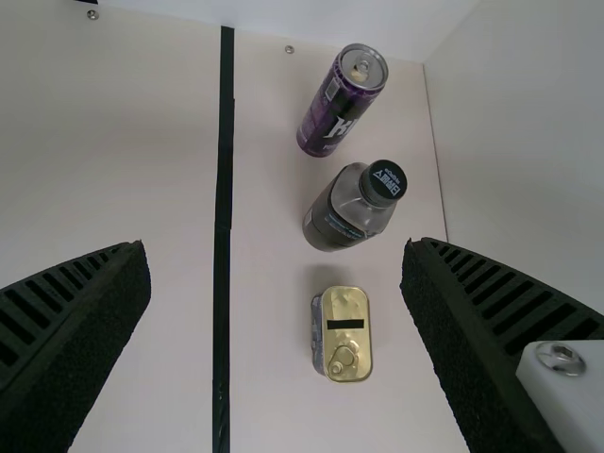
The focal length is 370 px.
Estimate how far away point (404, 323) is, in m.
0.47
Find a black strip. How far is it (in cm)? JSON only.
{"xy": [223, 214], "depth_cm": 44.3}
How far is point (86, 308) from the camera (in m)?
0.08
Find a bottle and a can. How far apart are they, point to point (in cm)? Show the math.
Bottle: at (353, 209), depth: about 34.8 cm
Can: at (355, 79), depth: about 36.4 cm
Difference across the image: about 12.9 cm
Depth difference = 36.4 - 34.8 = 1.6 cm
Distance = sqrt(difference across the image^2 + depth difference^2) = sqrt(12.9^2 + 1.6^2) = 13.0 cm
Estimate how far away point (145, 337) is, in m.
0.38
